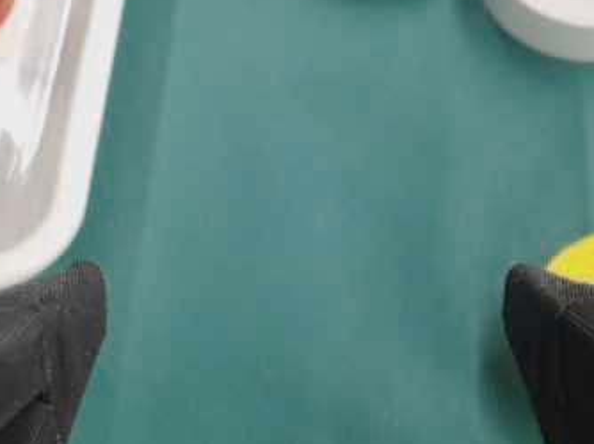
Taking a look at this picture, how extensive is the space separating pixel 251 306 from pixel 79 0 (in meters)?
0.128

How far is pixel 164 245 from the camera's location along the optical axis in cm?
37.1

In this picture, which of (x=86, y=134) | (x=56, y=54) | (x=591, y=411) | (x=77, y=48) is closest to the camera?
(x=591, y=411)

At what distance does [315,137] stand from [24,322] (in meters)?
0.276

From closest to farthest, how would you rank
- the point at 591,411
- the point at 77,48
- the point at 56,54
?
the point at 591,411
the point at 77,48
the point at 56,54

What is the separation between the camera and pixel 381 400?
1.132ft

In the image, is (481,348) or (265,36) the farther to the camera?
(265,36)

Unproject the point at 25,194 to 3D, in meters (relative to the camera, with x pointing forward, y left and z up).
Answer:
(0.373, 0.089, 0.009)

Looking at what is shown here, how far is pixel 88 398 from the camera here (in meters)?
0.340

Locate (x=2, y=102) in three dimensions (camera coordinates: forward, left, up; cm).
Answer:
(39.8, 10.3, 4.2)

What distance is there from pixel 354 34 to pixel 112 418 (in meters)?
0.175

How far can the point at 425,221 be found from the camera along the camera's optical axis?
0.382 m

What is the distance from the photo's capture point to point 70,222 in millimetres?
327

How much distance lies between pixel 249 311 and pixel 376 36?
12.8 cm

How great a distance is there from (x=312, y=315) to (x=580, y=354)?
228 millimetres

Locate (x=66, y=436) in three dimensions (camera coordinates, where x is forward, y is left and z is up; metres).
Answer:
(0.149, 0.030, -0.028)

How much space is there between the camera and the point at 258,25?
428mm

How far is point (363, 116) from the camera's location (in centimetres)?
40.6

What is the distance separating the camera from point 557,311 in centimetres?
14.1

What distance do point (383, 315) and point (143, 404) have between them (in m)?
0.081

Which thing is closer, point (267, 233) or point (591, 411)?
point (591, 411)

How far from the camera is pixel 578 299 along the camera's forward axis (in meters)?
0.141

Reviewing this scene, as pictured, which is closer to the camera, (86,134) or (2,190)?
(86,134)
